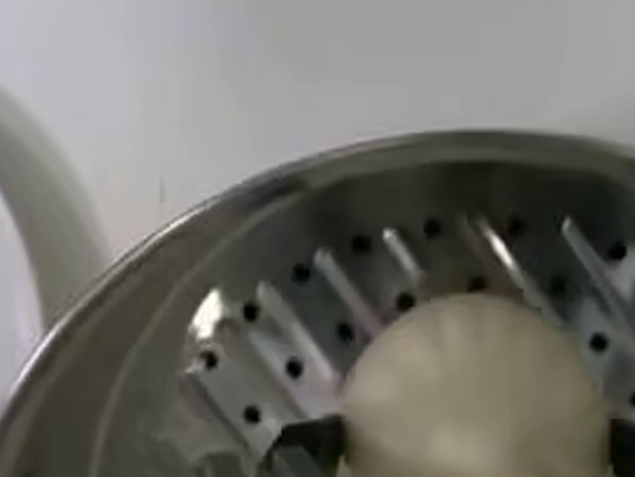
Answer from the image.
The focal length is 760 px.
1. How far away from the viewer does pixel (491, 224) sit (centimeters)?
Around 25.3 centimeters.
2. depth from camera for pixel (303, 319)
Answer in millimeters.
268 millimeters.
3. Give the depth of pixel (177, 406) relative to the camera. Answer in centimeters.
Approximately 27.9 centimeters.
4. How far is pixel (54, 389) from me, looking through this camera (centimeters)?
It's 22.8 centimeters away.
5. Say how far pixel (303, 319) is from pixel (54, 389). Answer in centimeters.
About 8.1 centimeters apart.
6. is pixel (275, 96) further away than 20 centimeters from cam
Yes
